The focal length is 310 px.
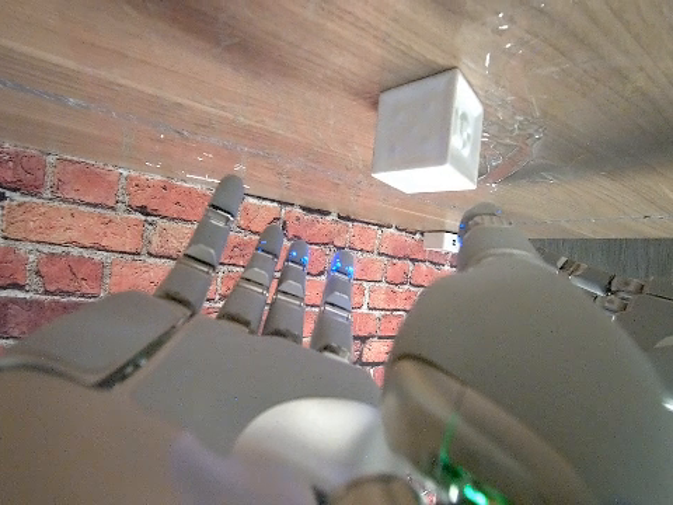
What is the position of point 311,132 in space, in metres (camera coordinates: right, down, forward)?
(-0.025, -0.103, 0.295)

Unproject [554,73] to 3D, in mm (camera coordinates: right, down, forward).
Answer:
(121, -92, 189)

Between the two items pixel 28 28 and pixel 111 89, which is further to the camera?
pixel 111 89

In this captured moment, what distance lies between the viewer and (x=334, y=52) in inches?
7.21

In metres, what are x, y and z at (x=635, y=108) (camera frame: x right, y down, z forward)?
(0.189, -0.084, 0.219)

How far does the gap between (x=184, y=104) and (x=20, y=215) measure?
1.308 feet

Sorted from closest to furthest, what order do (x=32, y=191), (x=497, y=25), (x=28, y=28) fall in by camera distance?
(x=497, y=25)
(x=28, y=28)
(x=32, y=191)

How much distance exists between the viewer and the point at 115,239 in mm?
504

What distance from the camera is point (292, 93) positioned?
0.23 metres

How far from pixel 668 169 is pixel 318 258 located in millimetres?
549

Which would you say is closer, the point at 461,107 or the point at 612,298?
the point at 461,107

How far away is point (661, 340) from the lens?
10.33 inches

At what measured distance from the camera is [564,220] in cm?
57.9

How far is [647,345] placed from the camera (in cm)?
26.3

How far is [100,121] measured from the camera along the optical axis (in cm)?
30.6

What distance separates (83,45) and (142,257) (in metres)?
0.41

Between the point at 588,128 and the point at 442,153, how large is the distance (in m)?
0.14

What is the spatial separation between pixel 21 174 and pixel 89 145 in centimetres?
15.8

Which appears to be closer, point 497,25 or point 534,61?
point 497,25

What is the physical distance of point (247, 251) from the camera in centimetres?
63.2

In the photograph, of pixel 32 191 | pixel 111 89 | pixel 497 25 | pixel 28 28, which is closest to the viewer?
pixel 497 25

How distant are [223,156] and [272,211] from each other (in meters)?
0.27

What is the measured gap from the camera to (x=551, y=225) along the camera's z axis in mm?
626
